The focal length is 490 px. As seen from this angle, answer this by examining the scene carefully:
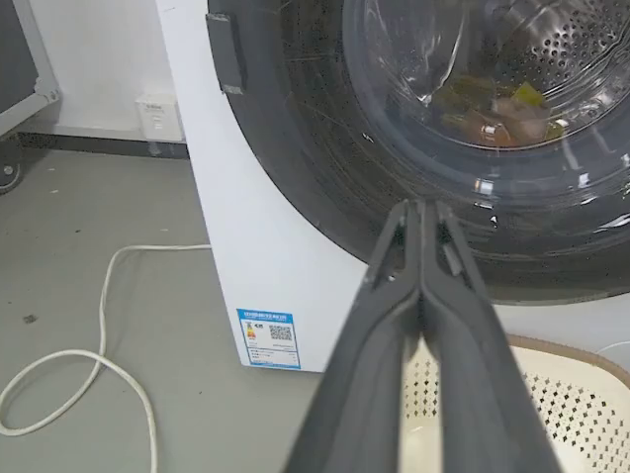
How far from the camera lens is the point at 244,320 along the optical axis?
25.52 inches

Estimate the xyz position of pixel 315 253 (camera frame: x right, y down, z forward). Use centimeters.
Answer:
(0.2, 1.9, 54.9)

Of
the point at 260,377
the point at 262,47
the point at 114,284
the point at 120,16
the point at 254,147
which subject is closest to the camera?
the point at 262,47

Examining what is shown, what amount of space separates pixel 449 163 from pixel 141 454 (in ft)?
1.690

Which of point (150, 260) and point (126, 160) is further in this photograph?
point (126, 160)

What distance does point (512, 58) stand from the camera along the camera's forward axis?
0.396m

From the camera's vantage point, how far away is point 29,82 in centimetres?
112.8

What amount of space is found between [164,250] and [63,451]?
0.376 metres

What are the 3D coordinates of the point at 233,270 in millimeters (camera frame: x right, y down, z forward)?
(-89, 38, 595)

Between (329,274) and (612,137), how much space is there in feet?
1.090

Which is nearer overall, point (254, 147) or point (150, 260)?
point (254, 147)

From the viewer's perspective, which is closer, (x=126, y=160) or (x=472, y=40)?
(x=472, y=40)

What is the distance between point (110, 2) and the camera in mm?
1030

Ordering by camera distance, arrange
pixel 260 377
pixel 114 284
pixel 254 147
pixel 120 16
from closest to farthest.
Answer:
pixel 254 147, pixel 260 377, pixel 114 284, pixel 120 16

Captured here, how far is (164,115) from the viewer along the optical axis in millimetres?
1148

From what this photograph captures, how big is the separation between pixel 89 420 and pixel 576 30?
2.427ft

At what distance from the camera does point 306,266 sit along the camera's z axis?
56.5 centimetres

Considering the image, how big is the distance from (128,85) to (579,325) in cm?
104.2

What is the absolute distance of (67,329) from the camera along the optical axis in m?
0.857

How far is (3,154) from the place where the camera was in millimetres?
1161

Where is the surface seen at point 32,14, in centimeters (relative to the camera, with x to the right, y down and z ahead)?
(-57.8, -46.0, 108.7)

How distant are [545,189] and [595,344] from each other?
228 millimetres

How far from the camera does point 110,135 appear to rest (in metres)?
1.249
